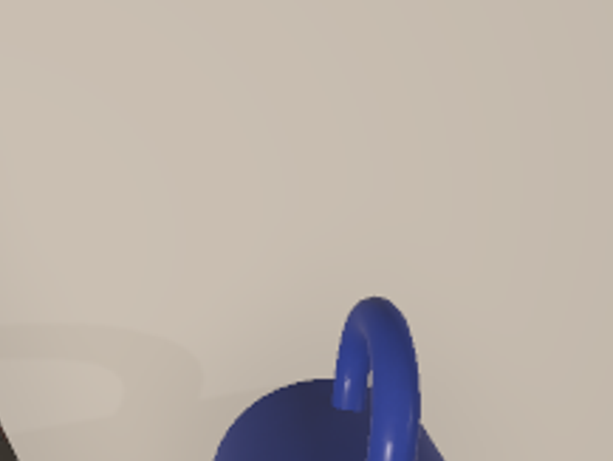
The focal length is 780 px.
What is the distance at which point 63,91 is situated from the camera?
0.235 m

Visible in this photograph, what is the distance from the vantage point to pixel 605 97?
0.247 m

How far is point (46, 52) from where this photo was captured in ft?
0.766

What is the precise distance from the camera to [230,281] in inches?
9.59

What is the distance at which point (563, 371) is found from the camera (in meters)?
0.254

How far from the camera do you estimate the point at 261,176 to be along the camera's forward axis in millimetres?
241

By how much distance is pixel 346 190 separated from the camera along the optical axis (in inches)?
9.59
